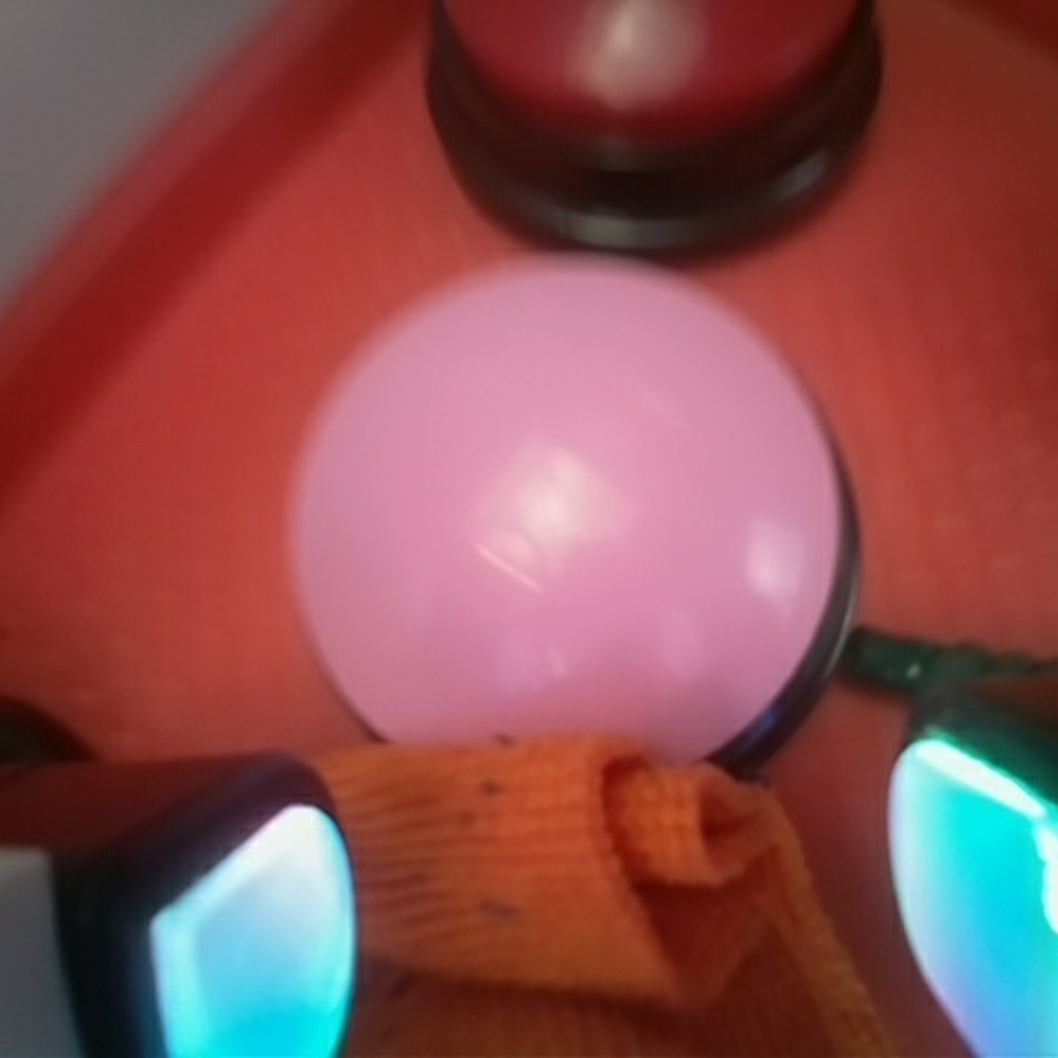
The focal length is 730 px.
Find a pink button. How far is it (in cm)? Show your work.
Position in the image: (567, 512)
Edges: (296, 486), (846, 522)
Span in pixels = sqrt((846 - 296)^2 + (522 - 486)^2) = 551 px
Actual span ≈ 6.9 cm
Depth = focal length * actual span / span in pixels = 730 * 6.9 / 551 = 9.1 cm
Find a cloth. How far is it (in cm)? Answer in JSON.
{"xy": [571, 898], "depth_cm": 6.7}
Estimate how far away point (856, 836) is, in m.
0.114
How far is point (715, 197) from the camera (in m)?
0.123
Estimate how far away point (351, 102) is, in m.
0.147
